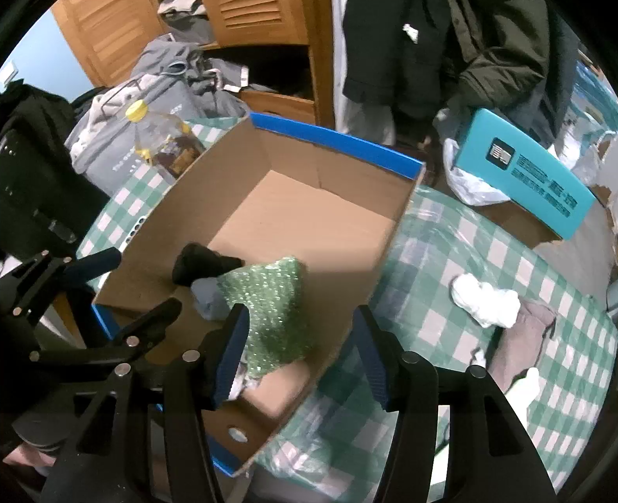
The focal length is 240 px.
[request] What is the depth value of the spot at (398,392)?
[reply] 6.4 cm
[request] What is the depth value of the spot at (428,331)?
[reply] 23.6 cm
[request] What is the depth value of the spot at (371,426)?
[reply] 19.9 cm
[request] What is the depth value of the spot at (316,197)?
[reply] 32.9 cm
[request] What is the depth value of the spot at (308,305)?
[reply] 26.9 cm
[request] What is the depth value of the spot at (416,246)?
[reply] 27.2 cm
